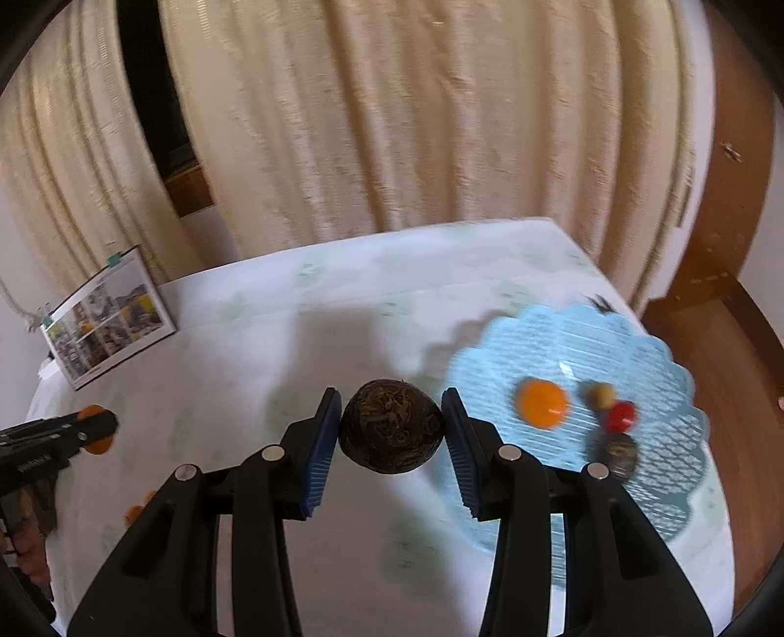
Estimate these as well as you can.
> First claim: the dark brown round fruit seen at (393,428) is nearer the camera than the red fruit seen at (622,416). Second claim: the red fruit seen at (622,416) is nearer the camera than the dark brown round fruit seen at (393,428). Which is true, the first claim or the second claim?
the first claim
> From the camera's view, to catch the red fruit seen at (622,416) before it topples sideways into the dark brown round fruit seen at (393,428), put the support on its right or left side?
left
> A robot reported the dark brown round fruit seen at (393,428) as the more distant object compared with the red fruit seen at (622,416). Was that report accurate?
no
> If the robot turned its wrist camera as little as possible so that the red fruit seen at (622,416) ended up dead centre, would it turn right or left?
right
